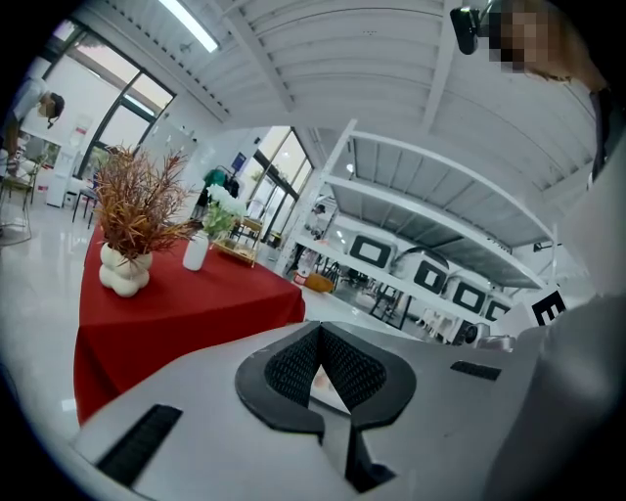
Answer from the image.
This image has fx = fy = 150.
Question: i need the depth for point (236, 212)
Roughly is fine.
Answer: 0.4 m

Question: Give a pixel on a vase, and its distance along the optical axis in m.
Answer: (197, 251), 0.4 m

